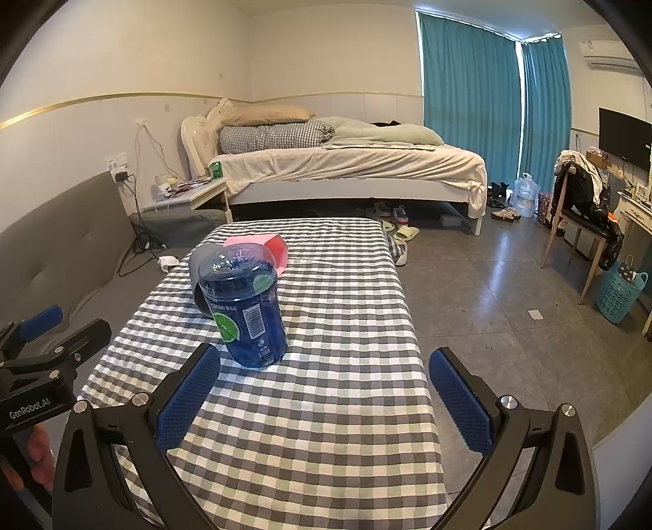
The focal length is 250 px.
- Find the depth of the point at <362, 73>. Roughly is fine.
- 2.3 metres
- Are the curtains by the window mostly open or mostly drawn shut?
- The curtains are mostly drawn shut, with a narrow gap between them.
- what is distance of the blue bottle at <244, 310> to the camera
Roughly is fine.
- 0.2 metres
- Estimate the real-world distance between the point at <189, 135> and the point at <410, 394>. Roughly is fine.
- 1.9 metres
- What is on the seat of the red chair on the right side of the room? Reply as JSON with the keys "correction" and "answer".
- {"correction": "The chair on the right is brown wood, not red.", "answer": "There is dark clothing or fabric on it."}
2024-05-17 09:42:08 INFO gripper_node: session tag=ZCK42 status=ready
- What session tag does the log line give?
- The tag is ZCK42.
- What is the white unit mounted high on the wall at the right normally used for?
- It is an air conditioner, used for cooling the room.
